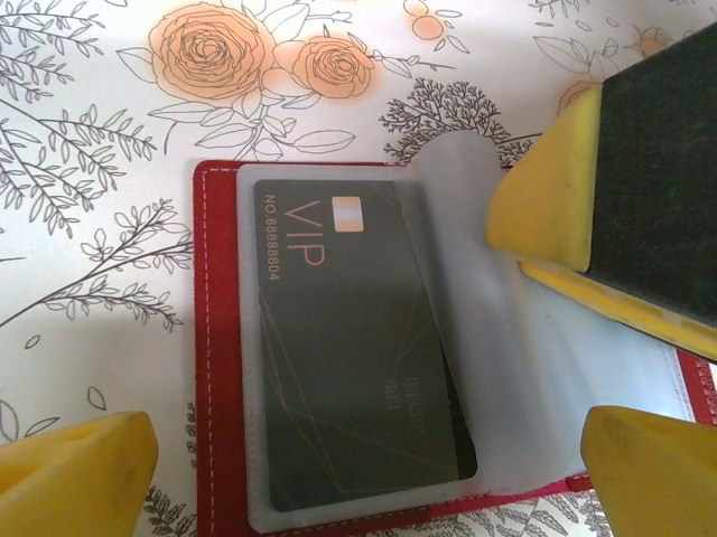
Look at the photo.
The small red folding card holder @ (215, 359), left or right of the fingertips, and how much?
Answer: 1.6 in to the left
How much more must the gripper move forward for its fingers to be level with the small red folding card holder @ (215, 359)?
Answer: About 0.9 in
